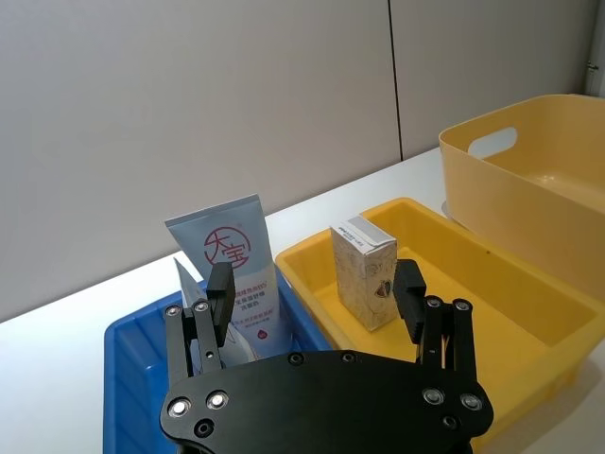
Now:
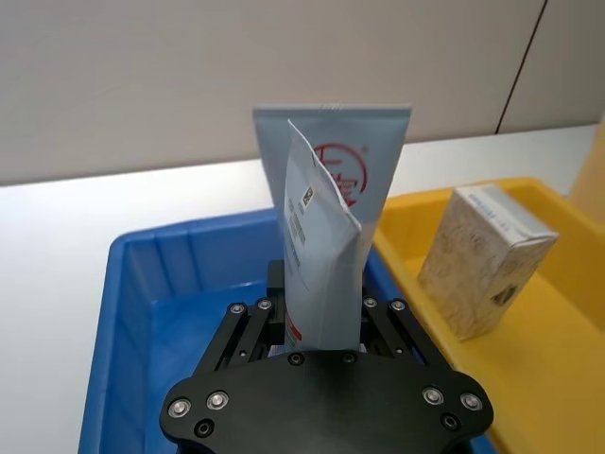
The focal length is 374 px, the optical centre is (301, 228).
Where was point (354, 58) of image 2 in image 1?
[262, 141]
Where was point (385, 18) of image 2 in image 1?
[275, 108]
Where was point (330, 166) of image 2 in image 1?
[224, 241]
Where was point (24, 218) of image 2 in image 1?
[38, 335]
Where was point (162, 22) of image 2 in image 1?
[110, 161]
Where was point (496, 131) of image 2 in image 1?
[401, 158]
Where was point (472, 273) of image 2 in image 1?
[357, 280]
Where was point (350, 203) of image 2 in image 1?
[246, 259]
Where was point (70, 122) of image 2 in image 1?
[59, 251]
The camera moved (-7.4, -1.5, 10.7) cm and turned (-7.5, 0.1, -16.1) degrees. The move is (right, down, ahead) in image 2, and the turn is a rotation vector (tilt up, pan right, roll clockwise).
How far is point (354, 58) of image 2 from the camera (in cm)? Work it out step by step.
Same point in image 1: (262, 141)
Lens distortion: small
With the camera's turn undone = (262, 141) rotated by (7.5, -0.1, 16.1) degrees = (293, 80)
Shift in x = 293 - 354 = -61 px
Pixels from centre = 293 - 301 = -8 px
Depth = (focal length * move right - pixels from centre * move ahead) / shift = (374 * (-7.4) - (-8) * 10.7) / (-61) = (-2767.6 - (-85.6)) / (-61) = -2682 / (-61) = 44.0 cm
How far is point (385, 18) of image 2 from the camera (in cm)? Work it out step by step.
Same point in image 1: (275, 108)
Lens distortion: small
With the camera's turn undone = (275, 108) rotated by (7.5, -0.1, 16.1) degrees = (316, 49)
Shift in x = 316 - 385 = -69 px
Pixels from centre = 316 - 301 = 15 px
Depth = (focal length * move right - pixels from centre * move ahead) / shift = (374 * (-7.4) - 15 * 10.7) / (-69) = (-2767.6 - 160.5) / (-69) = -2928.1 / (-69) = 42.4 cm
